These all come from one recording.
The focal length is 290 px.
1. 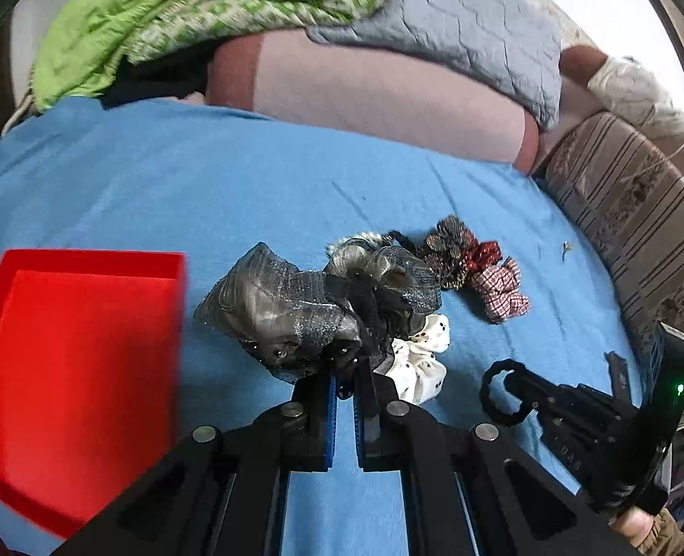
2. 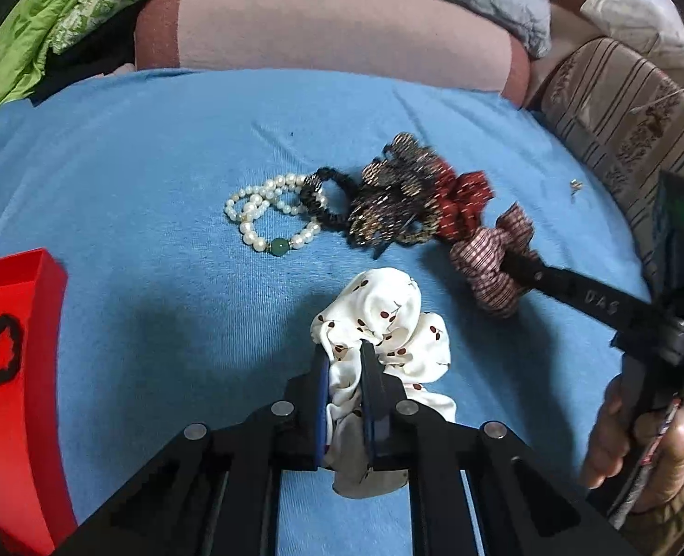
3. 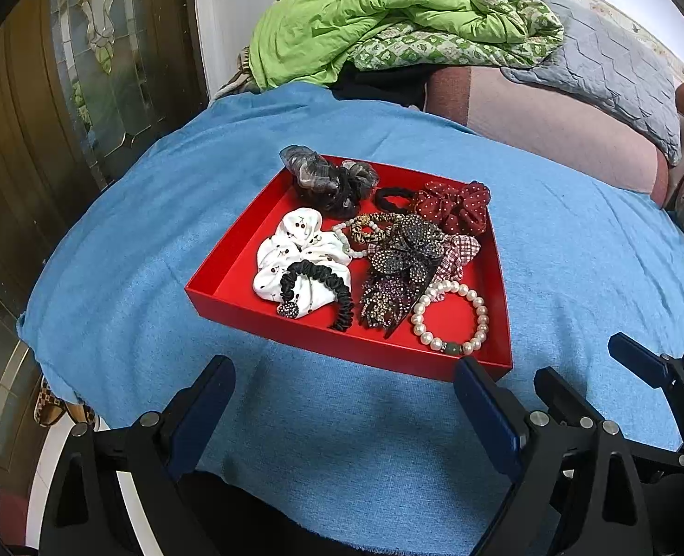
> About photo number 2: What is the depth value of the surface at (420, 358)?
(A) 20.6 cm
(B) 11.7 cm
B
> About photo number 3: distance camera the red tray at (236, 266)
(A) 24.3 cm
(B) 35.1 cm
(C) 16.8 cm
A
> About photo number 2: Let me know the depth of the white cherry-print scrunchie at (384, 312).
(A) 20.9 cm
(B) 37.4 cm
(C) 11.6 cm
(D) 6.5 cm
C
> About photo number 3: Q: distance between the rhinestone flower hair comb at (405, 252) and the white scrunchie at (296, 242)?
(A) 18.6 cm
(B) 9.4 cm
B
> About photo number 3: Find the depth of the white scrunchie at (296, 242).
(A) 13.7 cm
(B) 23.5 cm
B
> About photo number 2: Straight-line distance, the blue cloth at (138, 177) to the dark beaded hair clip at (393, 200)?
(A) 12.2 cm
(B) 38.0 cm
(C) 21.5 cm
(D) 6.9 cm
C
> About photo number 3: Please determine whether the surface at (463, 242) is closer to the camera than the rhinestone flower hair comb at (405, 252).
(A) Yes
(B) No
B
